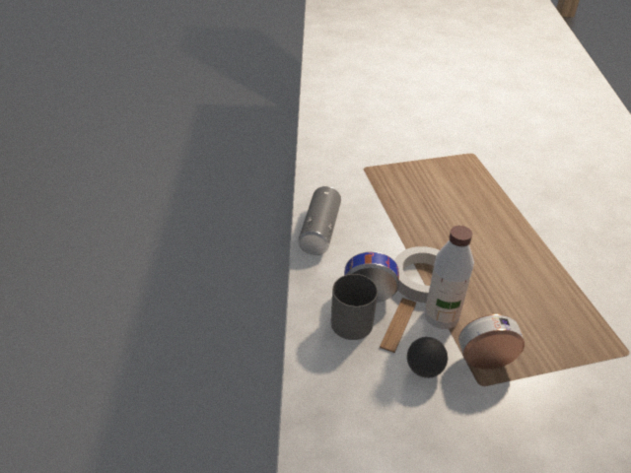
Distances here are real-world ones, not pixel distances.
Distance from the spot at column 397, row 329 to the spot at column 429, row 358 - 4.1 in
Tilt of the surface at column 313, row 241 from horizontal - 90 degrees
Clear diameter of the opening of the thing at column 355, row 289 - 2.5 in
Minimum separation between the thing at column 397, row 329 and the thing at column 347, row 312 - 0.8 in
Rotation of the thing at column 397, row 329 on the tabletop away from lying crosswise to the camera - 66 degrees
